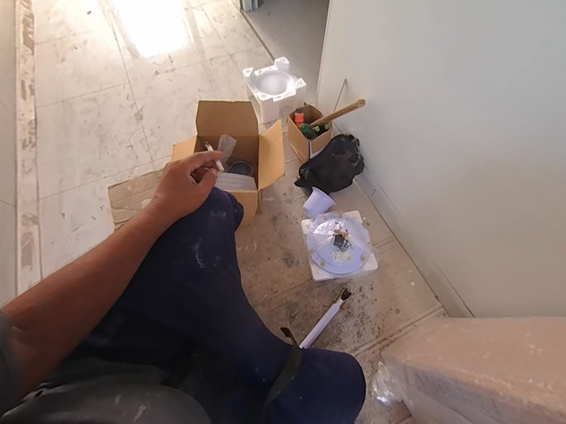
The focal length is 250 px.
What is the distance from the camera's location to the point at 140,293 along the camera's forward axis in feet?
1.25

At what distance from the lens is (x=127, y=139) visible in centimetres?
101.4

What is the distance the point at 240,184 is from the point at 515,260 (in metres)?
0.75

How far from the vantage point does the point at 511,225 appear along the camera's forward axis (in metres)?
0.56

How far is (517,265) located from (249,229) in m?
0.69

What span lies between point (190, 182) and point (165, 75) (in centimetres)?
107.6

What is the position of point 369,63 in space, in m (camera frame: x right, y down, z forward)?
(0.245, -0.420, 0.700)

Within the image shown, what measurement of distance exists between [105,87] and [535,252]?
1625 mm

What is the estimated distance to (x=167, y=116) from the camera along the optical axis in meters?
1.07

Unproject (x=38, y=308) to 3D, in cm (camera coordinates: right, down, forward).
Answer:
(-27.9, 11.1, 28.2)

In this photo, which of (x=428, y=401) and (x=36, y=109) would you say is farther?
(x=36, y=109)

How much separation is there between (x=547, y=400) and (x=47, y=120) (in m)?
1.63

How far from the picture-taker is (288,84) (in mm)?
1024

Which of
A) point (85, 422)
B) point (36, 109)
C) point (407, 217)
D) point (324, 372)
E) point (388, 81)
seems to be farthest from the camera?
point (36, 109)

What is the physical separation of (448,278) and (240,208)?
0.59m

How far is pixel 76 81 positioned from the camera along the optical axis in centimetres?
115.3

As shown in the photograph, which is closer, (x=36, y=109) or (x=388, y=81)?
(x=388, y=81)

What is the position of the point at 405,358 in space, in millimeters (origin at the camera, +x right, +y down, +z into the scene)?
(272, 326, 550)

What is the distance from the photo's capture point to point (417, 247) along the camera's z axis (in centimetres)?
76.4

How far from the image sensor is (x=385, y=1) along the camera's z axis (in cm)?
61.1

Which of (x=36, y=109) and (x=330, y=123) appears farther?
(x=36, y=109)

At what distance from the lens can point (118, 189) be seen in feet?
2.98

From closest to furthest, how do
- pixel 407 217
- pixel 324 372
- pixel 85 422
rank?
1. pixel 85 422
2. pixel 324 372
3. pixel 407 217
